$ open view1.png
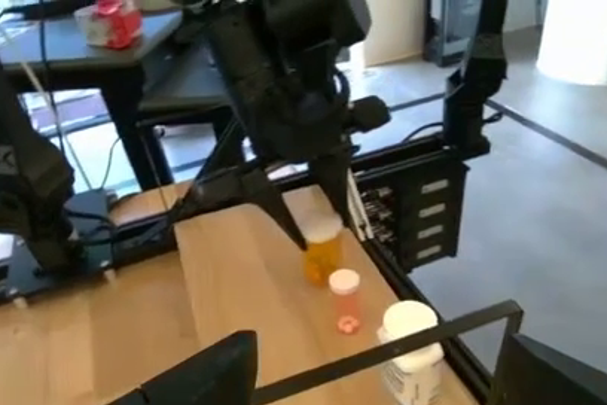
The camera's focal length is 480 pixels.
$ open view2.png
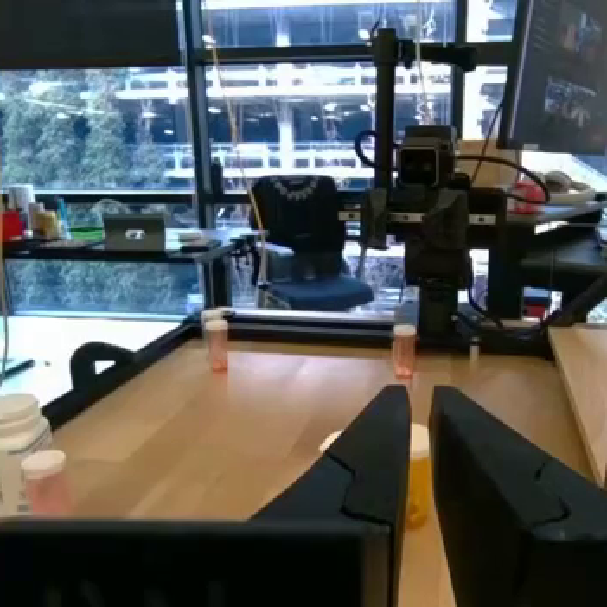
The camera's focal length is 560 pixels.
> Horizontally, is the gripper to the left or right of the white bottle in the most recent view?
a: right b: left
a
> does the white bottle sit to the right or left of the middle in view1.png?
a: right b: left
a
